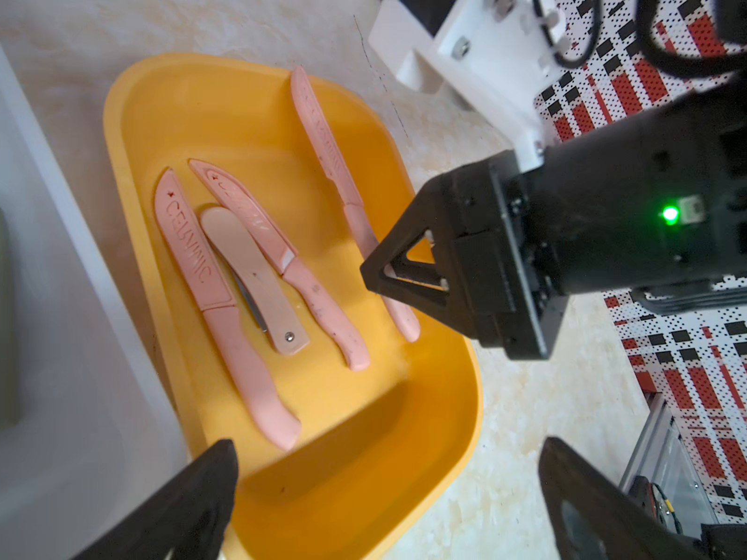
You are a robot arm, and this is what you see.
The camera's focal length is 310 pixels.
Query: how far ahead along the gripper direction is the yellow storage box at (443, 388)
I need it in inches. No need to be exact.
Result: About 4 in.
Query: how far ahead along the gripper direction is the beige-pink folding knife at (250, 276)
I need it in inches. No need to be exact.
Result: About 5 in.
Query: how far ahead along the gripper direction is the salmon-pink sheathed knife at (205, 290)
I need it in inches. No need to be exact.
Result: About 4 in.
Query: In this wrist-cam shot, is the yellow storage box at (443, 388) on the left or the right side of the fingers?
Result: Right.
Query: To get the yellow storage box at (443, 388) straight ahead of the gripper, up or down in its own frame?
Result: Move the gripper down.
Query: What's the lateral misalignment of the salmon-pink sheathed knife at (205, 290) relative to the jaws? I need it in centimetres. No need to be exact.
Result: About 11 cm left.
